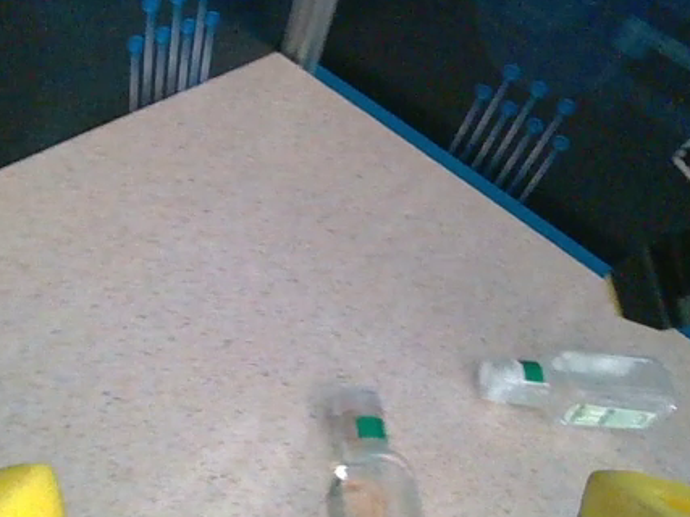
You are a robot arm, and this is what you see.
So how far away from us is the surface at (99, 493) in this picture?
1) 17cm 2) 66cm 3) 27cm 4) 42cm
4) 42cm
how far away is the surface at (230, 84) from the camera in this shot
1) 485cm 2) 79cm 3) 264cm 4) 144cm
2) 79cm
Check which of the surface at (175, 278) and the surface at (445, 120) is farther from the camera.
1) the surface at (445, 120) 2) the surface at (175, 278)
1) the surface at (445, 120)
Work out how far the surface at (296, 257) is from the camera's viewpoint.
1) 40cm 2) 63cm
2) 63cm
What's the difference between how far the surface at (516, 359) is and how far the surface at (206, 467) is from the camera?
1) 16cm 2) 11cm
1) 16cm
